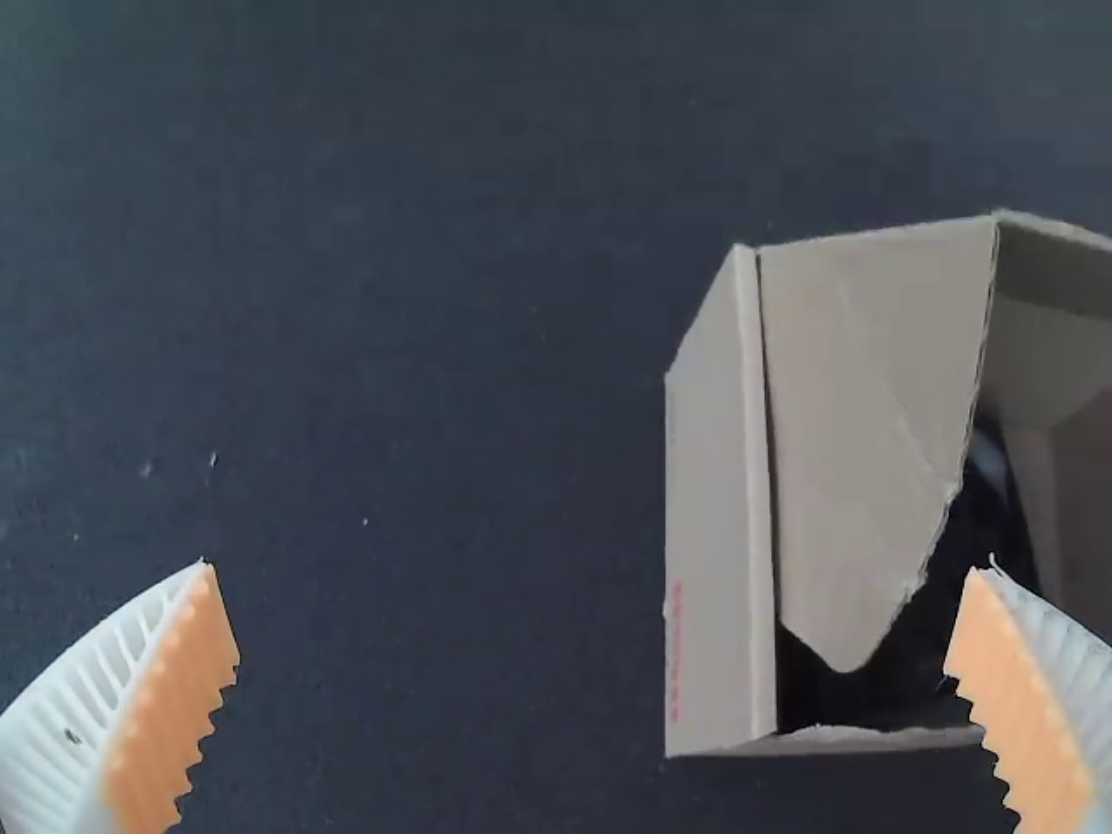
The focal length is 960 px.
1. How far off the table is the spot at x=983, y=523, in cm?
2.5 centimetres
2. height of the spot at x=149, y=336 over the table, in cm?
0.0 centimetres
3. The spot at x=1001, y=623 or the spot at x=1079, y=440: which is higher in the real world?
The spot at x=1001, y=623
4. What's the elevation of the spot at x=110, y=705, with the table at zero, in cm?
19.7 centimetres
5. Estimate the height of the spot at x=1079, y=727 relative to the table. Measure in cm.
21.8 centimetres
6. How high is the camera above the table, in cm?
30.3 centimetres
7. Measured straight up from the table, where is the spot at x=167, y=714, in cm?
18.9 centimetres
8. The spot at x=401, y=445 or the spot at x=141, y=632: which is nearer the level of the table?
The spot at x=401, y=445
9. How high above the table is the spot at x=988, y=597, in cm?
19.7 centimetres
